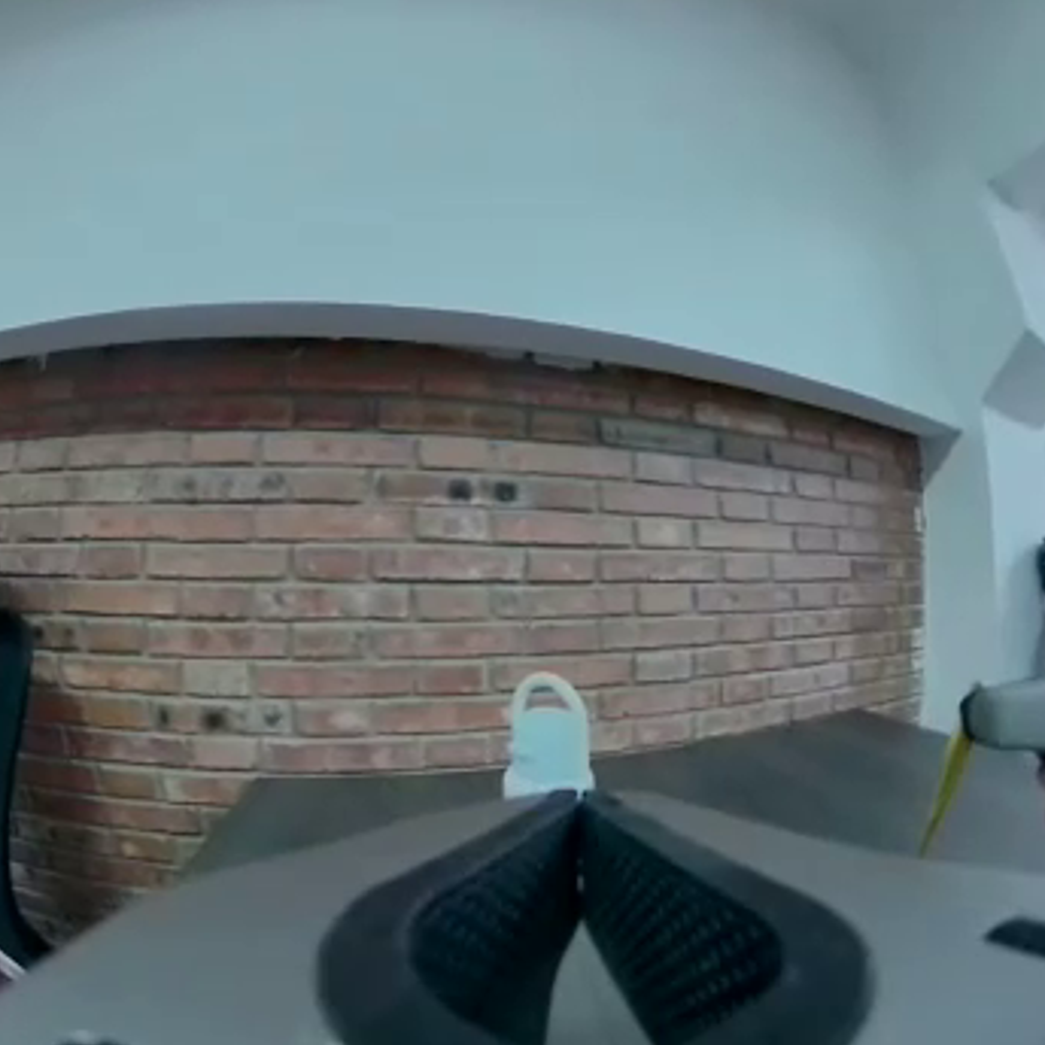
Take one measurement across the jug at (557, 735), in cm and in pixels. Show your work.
Physical size ~ 7.6 cm
Edge pixels: (508, 735), (590, 735)
Size in the image = 590 - 508 = 82 px
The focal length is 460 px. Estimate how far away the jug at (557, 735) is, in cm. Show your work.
Depth = focal length * physical size / size in the image = 460 * 7.6 / 82 = 42.6 cm
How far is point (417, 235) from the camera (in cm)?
54.8
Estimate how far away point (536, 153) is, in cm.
60.3
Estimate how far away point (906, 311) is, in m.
0.871
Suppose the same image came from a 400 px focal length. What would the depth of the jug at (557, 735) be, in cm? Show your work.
Depth = focal length * physical size / size in the image = 400 * 7.6 / 82 = 37.1 cm
